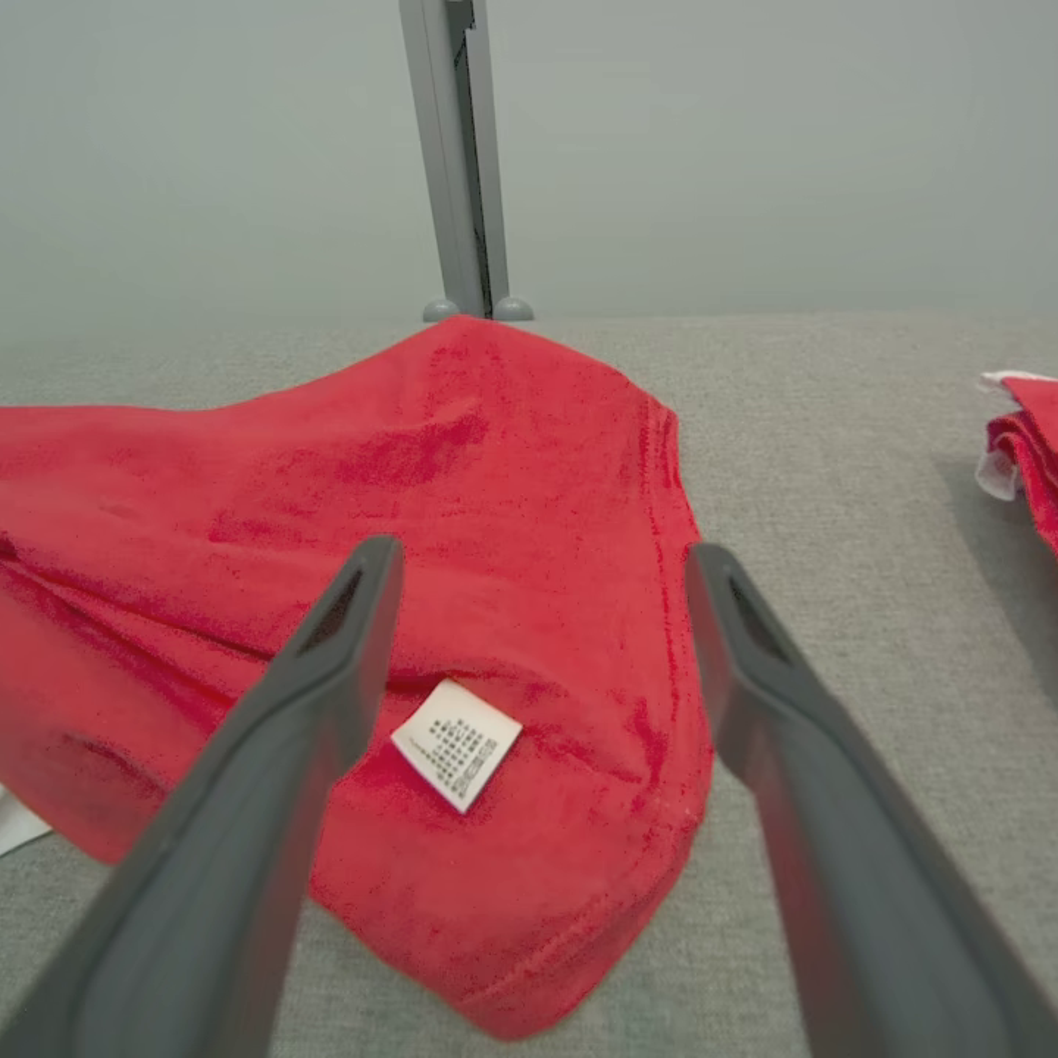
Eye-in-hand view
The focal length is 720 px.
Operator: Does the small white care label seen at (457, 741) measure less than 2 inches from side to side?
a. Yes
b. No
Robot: a. Yes
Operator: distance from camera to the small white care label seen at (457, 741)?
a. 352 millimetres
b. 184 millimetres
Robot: b. 184 millimetres
